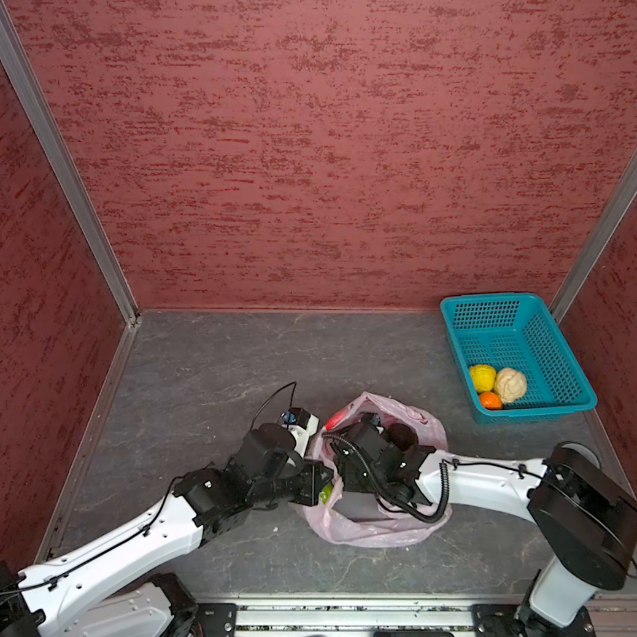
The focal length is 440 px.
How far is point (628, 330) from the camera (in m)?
0.994
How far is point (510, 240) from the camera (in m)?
1.101
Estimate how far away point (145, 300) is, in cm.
125.4
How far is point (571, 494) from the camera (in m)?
0.470
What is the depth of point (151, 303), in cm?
126.5
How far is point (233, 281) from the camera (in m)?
1.189
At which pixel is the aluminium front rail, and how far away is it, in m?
(272, 621), 0.768 m
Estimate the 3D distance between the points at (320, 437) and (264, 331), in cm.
54.0
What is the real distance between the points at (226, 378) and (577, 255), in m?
0.942
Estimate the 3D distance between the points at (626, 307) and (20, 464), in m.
1.294
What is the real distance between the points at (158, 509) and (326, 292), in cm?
80.3
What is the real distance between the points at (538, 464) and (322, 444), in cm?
33.3
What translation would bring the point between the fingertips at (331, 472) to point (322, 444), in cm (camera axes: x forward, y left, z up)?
-4.3, 1.5, 5.8
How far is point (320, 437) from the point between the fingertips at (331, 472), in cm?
8.9
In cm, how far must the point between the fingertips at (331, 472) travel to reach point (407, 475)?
17.7
